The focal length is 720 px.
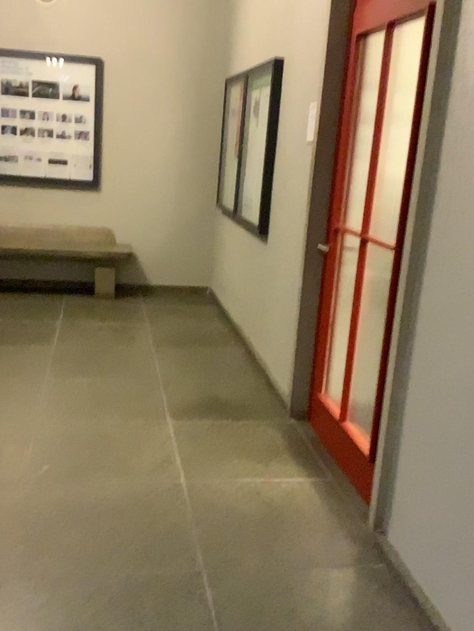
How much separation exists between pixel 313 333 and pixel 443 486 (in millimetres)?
1680

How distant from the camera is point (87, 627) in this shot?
7.27 feet

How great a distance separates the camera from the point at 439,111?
241 centimetres

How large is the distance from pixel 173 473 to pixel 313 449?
2.55 feet

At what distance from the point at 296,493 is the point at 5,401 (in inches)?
68.1

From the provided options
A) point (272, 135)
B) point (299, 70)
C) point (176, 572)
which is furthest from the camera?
point (272, 135)

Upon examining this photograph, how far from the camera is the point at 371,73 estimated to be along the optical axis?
3279 millimetres

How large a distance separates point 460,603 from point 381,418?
0.76 metres

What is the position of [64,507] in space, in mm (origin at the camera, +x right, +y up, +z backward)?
(-693, -769, -2892)

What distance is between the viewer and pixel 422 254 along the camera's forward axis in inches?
98.9

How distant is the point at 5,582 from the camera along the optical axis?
7.84 ft

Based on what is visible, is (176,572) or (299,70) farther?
(299,70)

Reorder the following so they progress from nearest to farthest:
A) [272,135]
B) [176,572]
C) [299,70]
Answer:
[176,572]
[299,70]
[272,135]

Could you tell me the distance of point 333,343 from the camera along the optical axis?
145 inches

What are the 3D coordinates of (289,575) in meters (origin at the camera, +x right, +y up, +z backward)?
(0.18, -0.92, -2.56)

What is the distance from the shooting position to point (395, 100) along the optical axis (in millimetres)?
3056

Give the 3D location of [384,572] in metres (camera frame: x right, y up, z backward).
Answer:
(0.53, -0.92, -2.62)

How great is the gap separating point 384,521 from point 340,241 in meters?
1.42

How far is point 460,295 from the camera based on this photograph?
228 cm

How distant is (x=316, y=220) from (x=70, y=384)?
1.73 metres

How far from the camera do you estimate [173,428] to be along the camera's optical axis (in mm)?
3799
